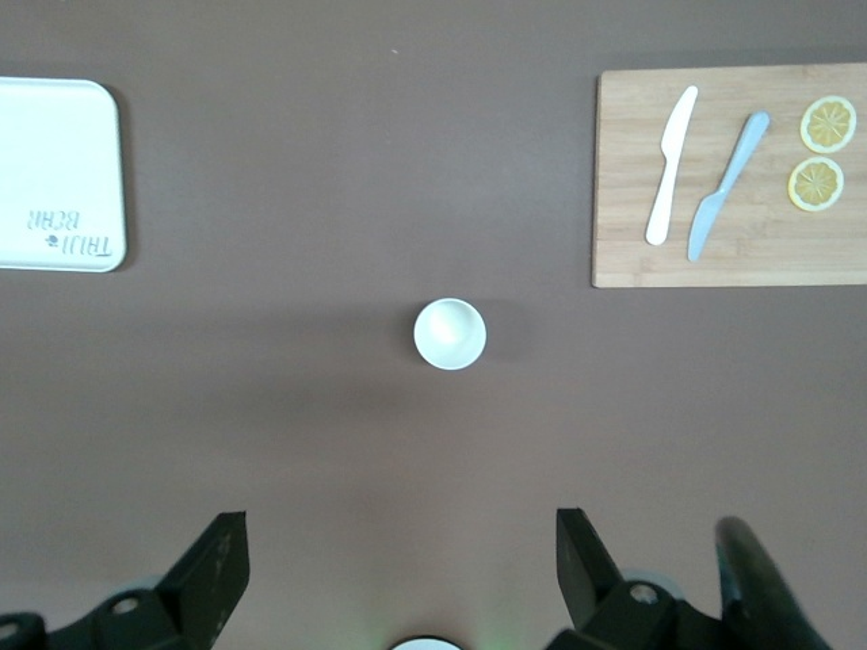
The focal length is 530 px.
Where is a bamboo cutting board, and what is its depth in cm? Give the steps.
Pixel: (766, 243)
Edge pixels: (730, 68), (730, 285)
Size in the image = 285 - 68 = 217 px
Physical size ≈ 23.7 cm
Depth = focal length * physical size / size in the image = 530 * 23.7 / 217 = 57.9 cm
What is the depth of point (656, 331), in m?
0.627
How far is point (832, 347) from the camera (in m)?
0.620
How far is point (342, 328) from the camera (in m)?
0.645
